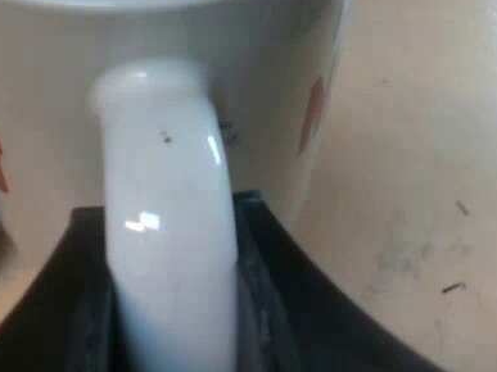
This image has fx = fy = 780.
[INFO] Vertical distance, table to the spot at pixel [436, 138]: 0 cm.
